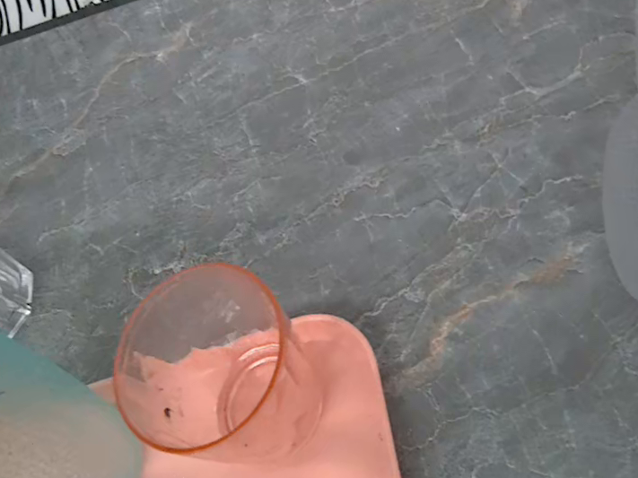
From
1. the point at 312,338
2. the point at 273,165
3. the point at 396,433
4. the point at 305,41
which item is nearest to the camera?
the point at 396,433

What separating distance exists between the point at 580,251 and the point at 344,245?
122 mm

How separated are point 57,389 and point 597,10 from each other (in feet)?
1.104

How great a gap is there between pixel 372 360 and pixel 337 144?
0.447ft

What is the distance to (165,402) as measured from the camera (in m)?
0.266

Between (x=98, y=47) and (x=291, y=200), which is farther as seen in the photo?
(x=98, y=47)

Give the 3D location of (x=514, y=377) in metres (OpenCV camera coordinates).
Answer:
(0.091, 0.061, 0.270)

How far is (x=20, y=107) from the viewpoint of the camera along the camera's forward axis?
0.480 metres

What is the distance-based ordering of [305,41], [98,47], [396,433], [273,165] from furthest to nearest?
1. [98,47]
2. [305,41]
3. [273,165]
4. [396,433]

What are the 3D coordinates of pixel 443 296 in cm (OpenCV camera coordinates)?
(6.4, 2.8, 30.1)

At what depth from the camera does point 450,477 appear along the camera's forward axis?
0.849ft

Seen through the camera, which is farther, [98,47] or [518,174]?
[98,47]

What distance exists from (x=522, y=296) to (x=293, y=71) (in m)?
0.207

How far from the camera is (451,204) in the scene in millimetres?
323

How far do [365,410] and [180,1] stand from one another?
32.8 centimetres

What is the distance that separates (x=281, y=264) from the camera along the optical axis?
1.122 ft

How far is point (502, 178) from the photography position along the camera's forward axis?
0.320m

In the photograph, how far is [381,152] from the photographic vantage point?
35.4 centimetres

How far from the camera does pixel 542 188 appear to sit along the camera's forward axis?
1.017ft

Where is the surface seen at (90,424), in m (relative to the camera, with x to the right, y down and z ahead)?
(-0.102, 0.079, 0.270)

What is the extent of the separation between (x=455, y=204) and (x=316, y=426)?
0.431 feet

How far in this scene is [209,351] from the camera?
0.299 m
